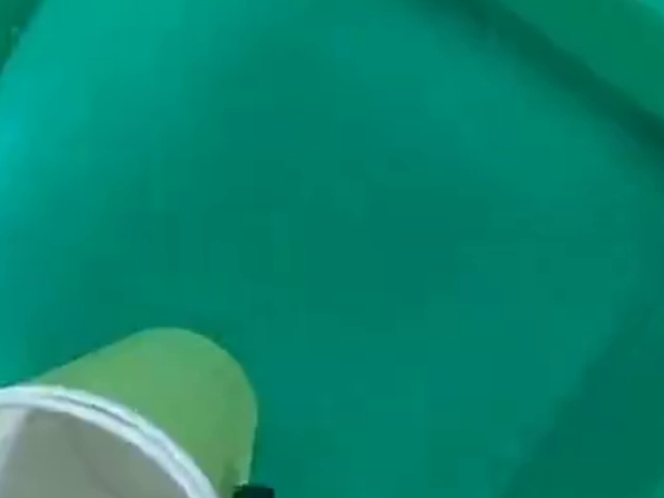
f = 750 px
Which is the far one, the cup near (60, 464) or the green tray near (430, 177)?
the green tray

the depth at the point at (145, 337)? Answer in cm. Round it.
21 centimetres

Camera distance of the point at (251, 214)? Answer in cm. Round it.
23 centimetres

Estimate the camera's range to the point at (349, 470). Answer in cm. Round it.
24 centimetres

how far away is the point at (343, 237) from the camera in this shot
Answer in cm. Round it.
24 centimetres

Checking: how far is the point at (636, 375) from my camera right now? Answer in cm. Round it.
24 centimetres

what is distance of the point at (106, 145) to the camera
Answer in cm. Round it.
23 centimetres

